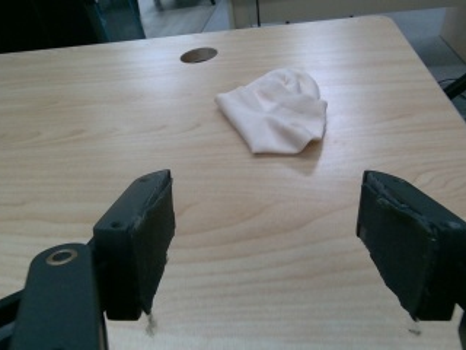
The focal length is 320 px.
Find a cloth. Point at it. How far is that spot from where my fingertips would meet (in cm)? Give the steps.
Where the fingertips would meet: at (265, 199), depth ≈ 11.2 cm
Cloth: at (274, 108), depth ≈ 26.9 cm
Ahead = object depth - fingertip depth = 26.9 - 11.2 = 15.7 cm
Right of the fingertips ≈ 2.0 cm
Down from the fingertips ≈ -6.5 cm
Total distance = sqrt(ahead^2 + right^2 + down^2) = sqrt(15.7^2 + 2.0^2 + (-6.5)^2) = 17.1 cm
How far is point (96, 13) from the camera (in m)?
1.369
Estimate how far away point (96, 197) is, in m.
0.234
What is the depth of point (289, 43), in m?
0.393
